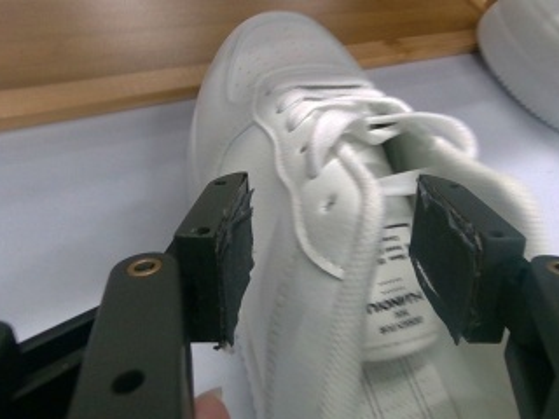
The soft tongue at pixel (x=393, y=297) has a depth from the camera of 5.2 inches.
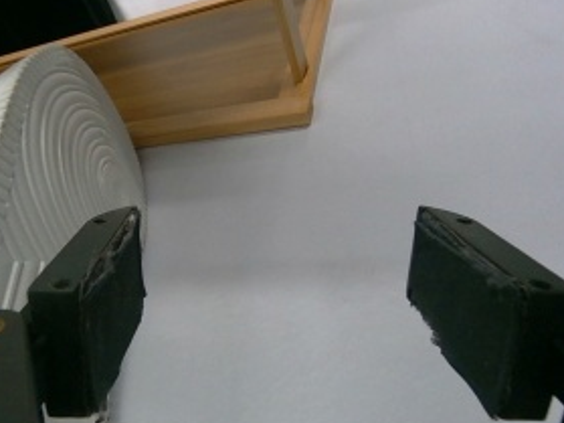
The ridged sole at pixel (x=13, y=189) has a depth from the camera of 5.6 inches.
